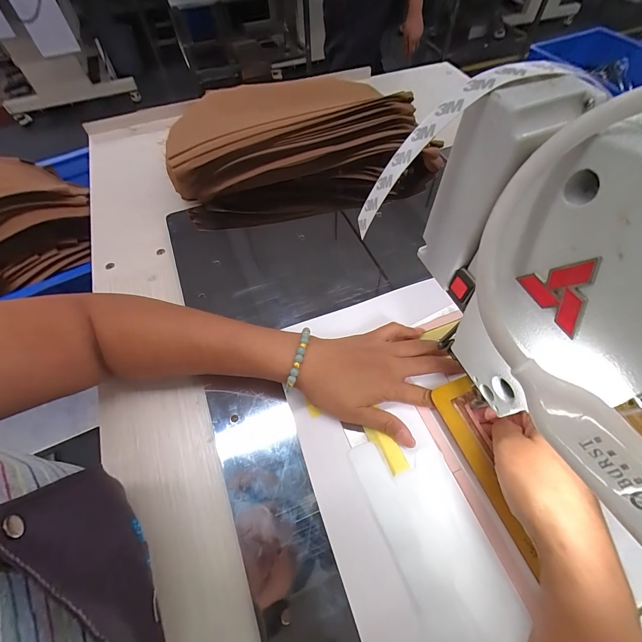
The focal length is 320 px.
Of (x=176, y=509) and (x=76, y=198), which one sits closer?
(x=176, y=509)

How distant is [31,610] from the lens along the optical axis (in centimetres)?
16.1

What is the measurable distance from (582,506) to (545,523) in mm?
24

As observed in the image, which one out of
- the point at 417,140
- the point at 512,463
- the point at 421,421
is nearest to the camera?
the point at 417,140

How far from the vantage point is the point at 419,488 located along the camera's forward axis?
0.931 ft

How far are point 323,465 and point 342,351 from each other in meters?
0.108

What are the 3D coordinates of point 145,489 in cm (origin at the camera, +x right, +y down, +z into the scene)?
(-16.8, 16.1, 30.7)

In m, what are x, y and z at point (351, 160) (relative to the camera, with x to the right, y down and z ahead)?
(0.047, -0.242, 0.484)

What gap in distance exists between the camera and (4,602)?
0.155m

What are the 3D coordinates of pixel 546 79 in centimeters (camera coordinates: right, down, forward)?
(11.0, -11.8, 15.6)

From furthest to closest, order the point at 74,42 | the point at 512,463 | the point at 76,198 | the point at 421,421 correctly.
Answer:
1. the point at 74,42
2. the point at 76,198
3. the point at 421,421
4. the point at 512,463

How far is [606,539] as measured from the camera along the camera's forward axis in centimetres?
18.3

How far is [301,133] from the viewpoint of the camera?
17.73 inches

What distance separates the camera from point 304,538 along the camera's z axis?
0.269 meters

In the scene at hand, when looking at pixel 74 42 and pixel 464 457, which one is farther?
pixel 74 42

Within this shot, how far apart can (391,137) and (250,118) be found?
8.25 inches

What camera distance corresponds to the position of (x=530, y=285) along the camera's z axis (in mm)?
160

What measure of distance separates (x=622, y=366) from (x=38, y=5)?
2923 mm

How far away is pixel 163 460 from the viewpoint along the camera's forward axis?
0.317 metres

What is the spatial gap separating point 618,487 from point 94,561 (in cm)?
26.7

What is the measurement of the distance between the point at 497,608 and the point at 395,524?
83 mm

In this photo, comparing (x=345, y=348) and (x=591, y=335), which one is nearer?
(x=591, y=335)

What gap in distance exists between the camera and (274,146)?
447 mm
